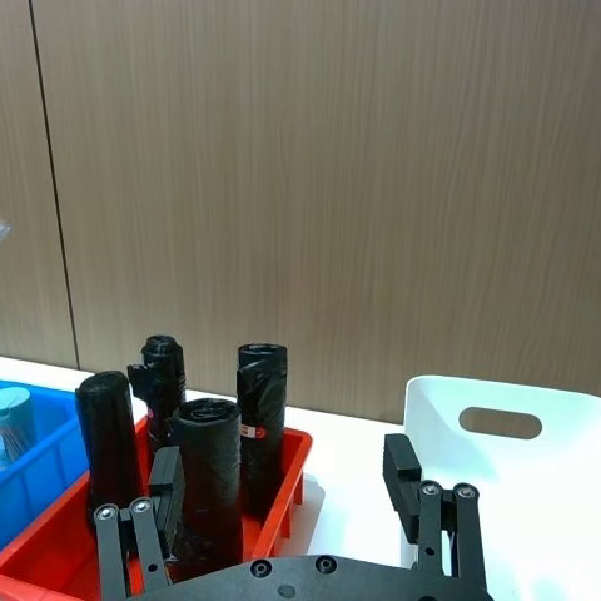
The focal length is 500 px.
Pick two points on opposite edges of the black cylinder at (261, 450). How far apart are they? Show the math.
Actual span: about 16.5 cm
Edges: (261, 344), (261, 517)
Apparent span = 517 - 344 = 173 px
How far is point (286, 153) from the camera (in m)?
0.566
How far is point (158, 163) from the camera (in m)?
0.615
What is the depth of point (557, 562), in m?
0.415
